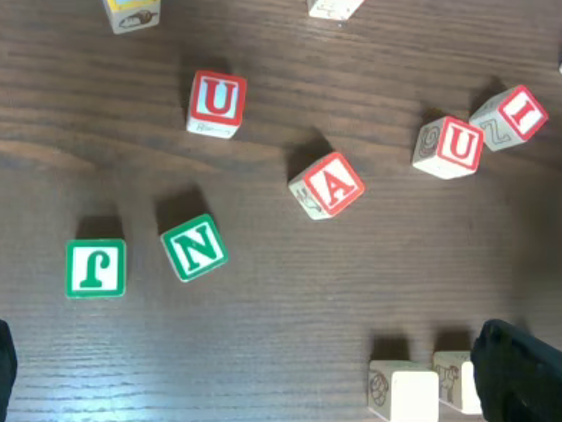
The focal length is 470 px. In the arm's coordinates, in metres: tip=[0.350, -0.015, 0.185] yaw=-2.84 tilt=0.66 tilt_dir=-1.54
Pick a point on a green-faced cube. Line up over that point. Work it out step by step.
Green-faced cube: pixel (194, 244)
Where the gripper would land: (170, 294)
Gap right in the image ≈ 0.010 m
Gap up in the image ≈ 0.028 m
Image right, in the arm's axes = (cos(yaw), sin(yaw)) = (cos(-2.84), sin(-2.84)) = (-0.955, -0.297)
Image up, in the arm's axes = (-sin(yaw), cos(yaw)) = (0.297, -0.955)
Move = gap right · image right + gap up · image up = 0.010 · (-0.955, -0.297) + 0.028 · (0.297, -0.955) = (-0.001, -0.030) m
Goal = tip + move = (0.350, -0.015) + (-0.001, -0.030) = (0.349, -0.045) m
Distance to move = √((-0.001)² + (-0.030)²) = 0.030 m
Lined up before moving (within 0.02 m)? 0.030 ≥ 0.02, so no
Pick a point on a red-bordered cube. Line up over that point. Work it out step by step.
Red-bordered cube: pixel (218, 89)
Where the gripper would land: (170, 294)
Gap right in the image ≈ 0.021 m
Gap up in the image ≈ 0.118 m
Image right, in the arm's axes = (cos(yaw), sin(yaw)) = (cos(-2.84), sin(-2.84)) = (-0.955, -0.297)
Image up, in the arm's axes = (-sin(yaw), cos(yaw)) = (0.297, -0.955)
Move = gap right · image right + gap up · image up = 0.021 · (-0.955, -0.297) + 0.118 · (0.297, -0.955) = (0.015, -0.119) m
Goal = tip + move = (0.350, -0.015) + (0.015, -0.119) = (0.365, -0.134) m
Distance to move = √(0.015² + (-0.119)²) = 0.120 m
Lined up before moving (within 0.02 m)? 0.120 ≥ 0.02, so no
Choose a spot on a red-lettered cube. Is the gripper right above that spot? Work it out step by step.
Red-lettered cube: pixel (327, 187)
Where the gripper would land: (170, 294)
Gap right in the image ≈ 0.088 m
Gap up in the image ≈ 0.064 m
Image right, in the arm's axes = (cos(yaw), sin(yaw)) = (cos(-2.84), sin(-2.84)) = (-0.955, -0.297)
Image up, in the arm's axes = (-sin(yaw), cos(yaw)) = (0.297, -0.955)
Move = gap right · image right + gap up · image up = 0.088 · (-0.955, -0.297) + 0.064 · (0.297, -0.955) = (-0.065, -0.087) m
Goal = tip + move = (0.350, -0.015) + (-0.065, -0.087) = (0.285, -0.102) m
Distance to move = √((-0.065)² + (-0.087)²) = 0.109 m
Lined up (within 0.02 m)? 0.109 ≥ 0.02, so no
